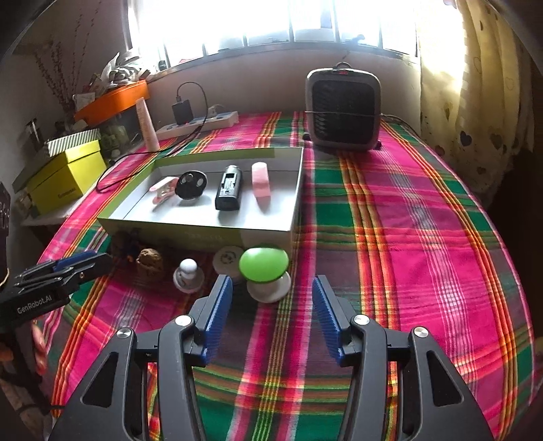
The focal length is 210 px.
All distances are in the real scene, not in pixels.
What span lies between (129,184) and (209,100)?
1.556ft

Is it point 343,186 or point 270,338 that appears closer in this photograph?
point 270,338

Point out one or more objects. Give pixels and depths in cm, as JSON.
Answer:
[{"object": "pink eraser-like block", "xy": [260, 183], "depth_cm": 22.2}, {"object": "walnut", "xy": [149, 261], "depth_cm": 15.8}, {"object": "shallow green-sided box", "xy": [190, 234], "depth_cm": 17.2}, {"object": "green-capped mushroom toy", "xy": [265, 268], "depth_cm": 13.5}, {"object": "grey fan heater", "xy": [343, 109], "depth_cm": 25.8}, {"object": "white disc", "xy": [226, 260], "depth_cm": 15.9}]

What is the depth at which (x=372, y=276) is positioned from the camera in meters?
0.150

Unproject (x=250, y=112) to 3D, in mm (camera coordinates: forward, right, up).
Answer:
(586, -60, 363)

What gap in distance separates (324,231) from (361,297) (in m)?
0.073

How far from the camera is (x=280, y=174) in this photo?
267 mm

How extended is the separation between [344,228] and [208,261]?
12.9 centimetres

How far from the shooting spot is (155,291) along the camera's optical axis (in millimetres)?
162

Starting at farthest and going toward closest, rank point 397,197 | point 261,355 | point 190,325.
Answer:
point 397,197
point 261,355
point 190,325

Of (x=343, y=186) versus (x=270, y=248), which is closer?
(x=270, y=248)

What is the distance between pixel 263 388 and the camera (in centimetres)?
10.2

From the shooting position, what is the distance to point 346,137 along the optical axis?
285 mm

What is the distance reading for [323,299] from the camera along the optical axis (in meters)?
0.094

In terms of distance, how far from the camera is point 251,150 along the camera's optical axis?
26.1 cm

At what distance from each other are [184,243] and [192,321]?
122 millimetres

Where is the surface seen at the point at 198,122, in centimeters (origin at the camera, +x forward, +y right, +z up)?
(48.4, -19.1, 28.1)

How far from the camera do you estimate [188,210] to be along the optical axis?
9.32 inches
